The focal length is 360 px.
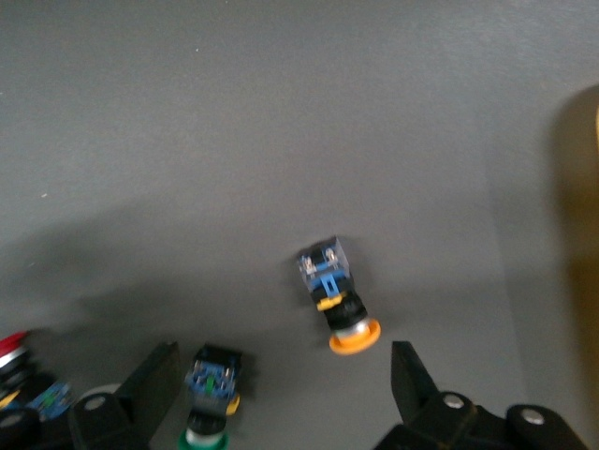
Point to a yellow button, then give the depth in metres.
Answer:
(341, 314), 0.250 metres

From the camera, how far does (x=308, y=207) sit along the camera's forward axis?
27.3 cm

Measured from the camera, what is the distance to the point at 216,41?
259 mm

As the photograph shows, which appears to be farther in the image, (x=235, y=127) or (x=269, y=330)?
(x=269, y=330)

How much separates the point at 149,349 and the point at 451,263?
0.253 m

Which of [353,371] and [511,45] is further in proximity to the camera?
[353,371]

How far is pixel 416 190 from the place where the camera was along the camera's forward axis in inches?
10.41

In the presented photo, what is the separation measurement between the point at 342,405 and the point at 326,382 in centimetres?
2.4

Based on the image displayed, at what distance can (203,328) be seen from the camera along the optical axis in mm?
294

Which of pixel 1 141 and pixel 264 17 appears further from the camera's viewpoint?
pixel 1 141

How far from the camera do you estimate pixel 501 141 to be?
9.98 inches

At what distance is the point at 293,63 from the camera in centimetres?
25.7

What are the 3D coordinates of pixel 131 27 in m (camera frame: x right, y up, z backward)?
(-0.125, 0.145, -0.262)

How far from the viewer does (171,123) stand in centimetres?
27.0

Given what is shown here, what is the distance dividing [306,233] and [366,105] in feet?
0.337

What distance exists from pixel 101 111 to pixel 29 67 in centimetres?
6.4

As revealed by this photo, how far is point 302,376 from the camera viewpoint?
294 millimetres

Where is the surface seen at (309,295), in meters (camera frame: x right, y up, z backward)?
(0.006, -0.054, -0.284)
